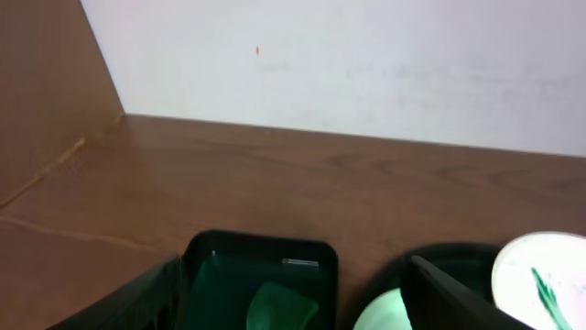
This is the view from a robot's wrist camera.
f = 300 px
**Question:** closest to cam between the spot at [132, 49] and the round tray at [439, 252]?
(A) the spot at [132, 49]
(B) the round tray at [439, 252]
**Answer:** B

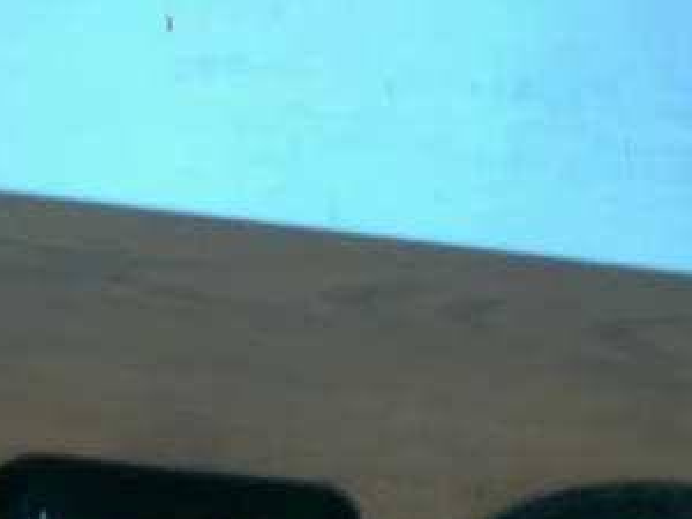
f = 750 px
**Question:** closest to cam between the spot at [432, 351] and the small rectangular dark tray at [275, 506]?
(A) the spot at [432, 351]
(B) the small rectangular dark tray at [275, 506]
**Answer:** B

